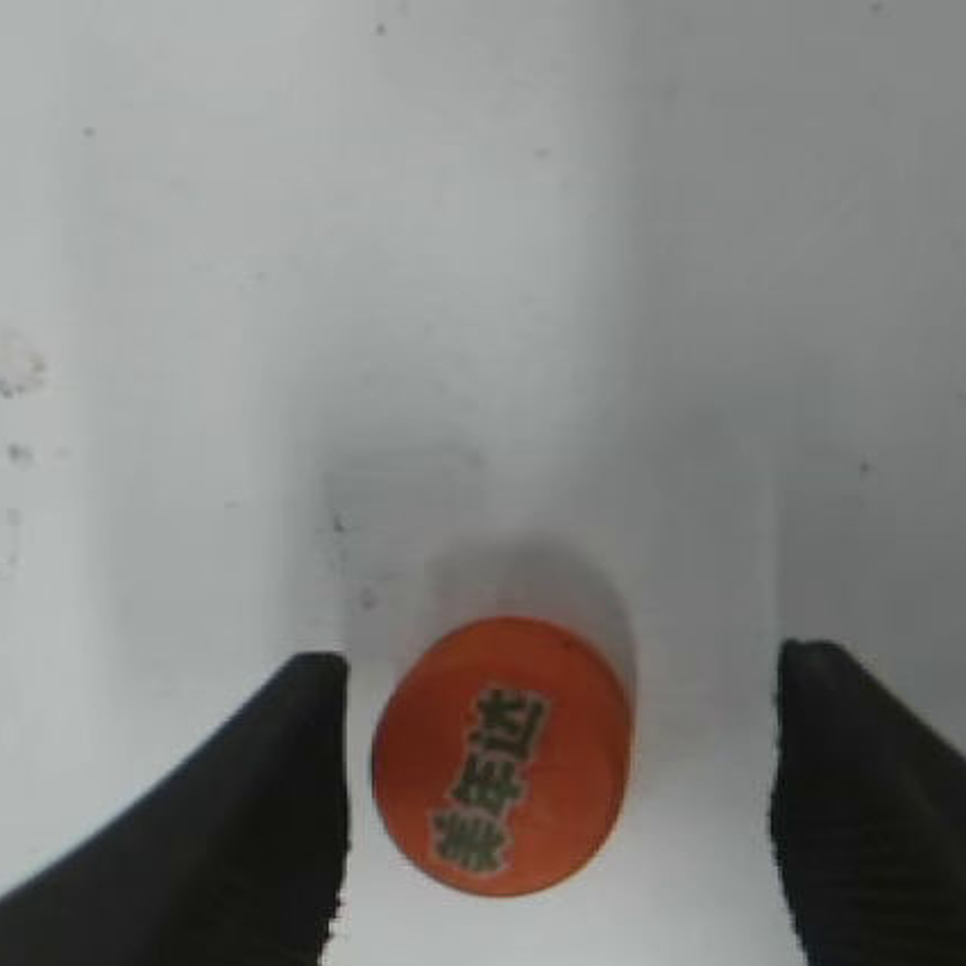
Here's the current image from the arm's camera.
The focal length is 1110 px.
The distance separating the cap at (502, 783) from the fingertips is 8 millimeters.
